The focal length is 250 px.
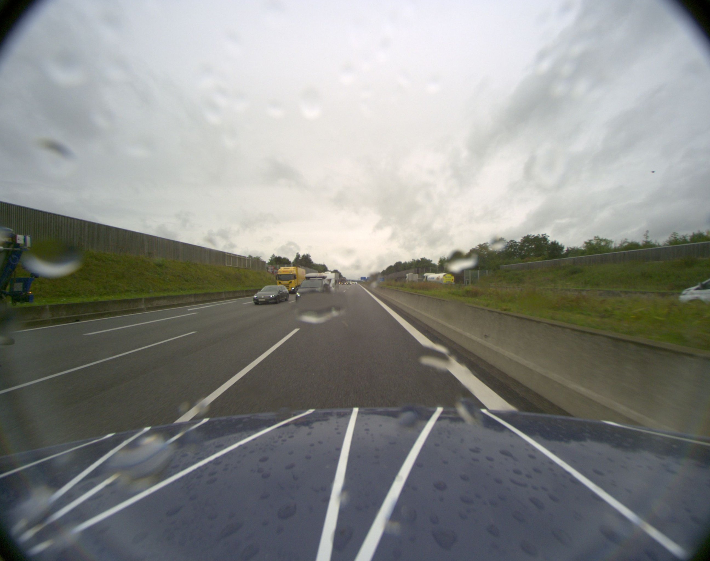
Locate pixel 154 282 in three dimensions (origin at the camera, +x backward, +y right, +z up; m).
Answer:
(-22.13, -17.93, 0.04)

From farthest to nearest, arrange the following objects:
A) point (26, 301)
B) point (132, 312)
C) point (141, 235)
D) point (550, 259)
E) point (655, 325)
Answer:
point (550, 259) → point (141, 235) → point (132, 312) → point (26, 301) → point (655, 325)

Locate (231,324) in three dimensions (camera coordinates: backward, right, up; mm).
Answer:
(-10494, -5274, -1734)

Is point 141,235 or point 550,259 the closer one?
point 141,235

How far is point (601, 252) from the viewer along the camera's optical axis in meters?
35.7

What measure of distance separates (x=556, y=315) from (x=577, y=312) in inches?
18.3

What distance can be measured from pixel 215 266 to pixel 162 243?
8.15 m

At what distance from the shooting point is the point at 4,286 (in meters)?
4.76

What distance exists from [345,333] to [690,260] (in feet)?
110

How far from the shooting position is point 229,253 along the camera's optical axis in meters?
44.4

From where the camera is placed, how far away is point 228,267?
134ft

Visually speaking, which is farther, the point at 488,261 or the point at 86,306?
the point at 488,261

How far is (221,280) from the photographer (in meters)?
33.8

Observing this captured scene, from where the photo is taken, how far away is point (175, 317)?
13.5 metres

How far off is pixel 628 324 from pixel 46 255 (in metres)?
11.1

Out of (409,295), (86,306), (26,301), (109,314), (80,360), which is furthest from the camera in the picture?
(109,314)

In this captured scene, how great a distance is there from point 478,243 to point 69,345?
7384 cm

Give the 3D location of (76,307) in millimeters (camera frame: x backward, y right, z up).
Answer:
(-12486, -14018, -1197)

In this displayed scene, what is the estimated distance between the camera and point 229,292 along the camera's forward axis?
27447 millimetres

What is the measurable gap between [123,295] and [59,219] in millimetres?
8541

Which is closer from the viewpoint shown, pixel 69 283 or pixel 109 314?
pixel 109 314

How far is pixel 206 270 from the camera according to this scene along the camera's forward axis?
33703mm

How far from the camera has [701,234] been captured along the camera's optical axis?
80.7 feet
